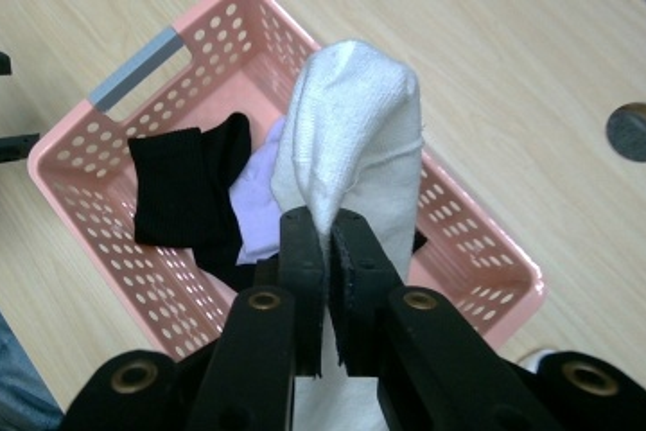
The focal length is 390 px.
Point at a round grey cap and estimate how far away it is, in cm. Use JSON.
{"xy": [636, 131], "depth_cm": 30.7}
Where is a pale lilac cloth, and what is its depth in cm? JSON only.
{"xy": [253, 207], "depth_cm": 31.6}
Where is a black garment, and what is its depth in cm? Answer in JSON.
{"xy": [182, 193], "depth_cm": 31.0}
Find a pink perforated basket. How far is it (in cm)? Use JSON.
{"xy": [128, 264], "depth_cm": 28.6}
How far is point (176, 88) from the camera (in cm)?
31.4
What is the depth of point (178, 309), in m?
0.297
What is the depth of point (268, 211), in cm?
31.5
